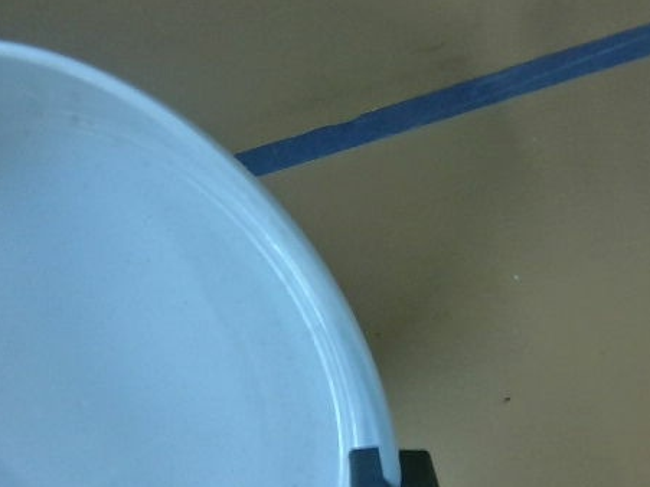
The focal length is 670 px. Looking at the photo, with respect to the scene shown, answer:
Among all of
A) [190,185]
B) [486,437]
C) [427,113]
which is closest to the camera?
[190,185]

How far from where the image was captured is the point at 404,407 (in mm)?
248

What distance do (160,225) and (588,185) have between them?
14.1 centimetres

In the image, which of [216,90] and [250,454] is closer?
[250,454]

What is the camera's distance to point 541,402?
0.791 feet

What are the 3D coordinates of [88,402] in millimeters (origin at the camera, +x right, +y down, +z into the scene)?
(-71, 48, 202)

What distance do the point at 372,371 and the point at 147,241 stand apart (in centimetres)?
6.9

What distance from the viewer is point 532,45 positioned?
0.22 metres

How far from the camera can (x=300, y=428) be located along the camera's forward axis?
182 millimetres

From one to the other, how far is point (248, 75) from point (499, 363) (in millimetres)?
136

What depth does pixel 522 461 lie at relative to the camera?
0.810 feet

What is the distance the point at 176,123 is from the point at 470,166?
10.5 centimetres

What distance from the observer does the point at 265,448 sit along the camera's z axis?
0.19 m

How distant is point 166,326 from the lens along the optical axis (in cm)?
19.1

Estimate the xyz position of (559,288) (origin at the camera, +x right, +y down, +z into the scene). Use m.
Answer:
(0.083, 0.016, 0.232)

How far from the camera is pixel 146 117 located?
6.55 inches

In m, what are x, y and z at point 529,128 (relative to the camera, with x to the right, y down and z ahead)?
(0.069, -0.039, 0.222)

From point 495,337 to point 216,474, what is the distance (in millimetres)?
108

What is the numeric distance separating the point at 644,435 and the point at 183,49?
21.5cm

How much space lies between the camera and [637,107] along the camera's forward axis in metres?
0.22

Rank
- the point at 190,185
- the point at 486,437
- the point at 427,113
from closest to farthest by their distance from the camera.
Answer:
the point at 190,185, the point at 427,113, the point at 486,437

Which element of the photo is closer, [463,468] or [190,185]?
[190,185]

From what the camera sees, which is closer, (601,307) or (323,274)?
(323,274)
